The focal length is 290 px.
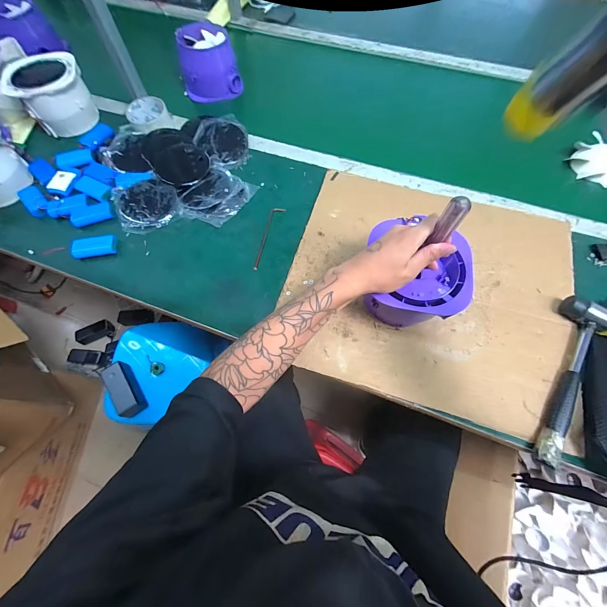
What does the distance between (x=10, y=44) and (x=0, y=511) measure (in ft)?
4.01

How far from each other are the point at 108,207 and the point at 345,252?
46.9 cm

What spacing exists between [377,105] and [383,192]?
0.51 m

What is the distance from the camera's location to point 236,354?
0.32 meters

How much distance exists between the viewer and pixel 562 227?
0.52m

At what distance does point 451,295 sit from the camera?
367mm

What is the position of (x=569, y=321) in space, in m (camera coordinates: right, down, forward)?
(0.410, 0.027, 0.439)

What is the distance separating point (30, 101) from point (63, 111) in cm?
5.4

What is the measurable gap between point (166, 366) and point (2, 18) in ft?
3.41

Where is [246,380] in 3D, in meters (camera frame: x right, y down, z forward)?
(-0.065, 0.087, 0.321)

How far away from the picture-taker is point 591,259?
0.50 meters

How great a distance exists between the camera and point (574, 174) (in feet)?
2.01

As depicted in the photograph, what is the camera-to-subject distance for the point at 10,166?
57.5 cm

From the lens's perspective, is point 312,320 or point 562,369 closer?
point 312,320

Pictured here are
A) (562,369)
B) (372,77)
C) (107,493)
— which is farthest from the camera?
(372,77)

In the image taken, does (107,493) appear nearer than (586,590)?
Yes

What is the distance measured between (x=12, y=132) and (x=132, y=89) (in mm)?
337

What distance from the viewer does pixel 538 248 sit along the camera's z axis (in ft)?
1.65

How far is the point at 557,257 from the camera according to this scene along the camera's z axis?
0.49 metres

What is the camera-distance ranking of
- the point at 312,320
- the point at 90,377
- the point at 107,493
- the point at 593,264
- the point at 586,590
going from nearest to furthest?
the point at 107,493, the point at 312,320, the point at 593,264, the point at 586,590, the point at 90,377

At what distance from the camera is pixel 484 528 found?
26.75 inches

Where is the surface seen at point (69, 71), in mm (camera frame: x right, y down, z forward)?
(-508, -504, 619)

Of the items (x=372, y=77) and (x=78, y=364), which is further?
(x=78, y=364)
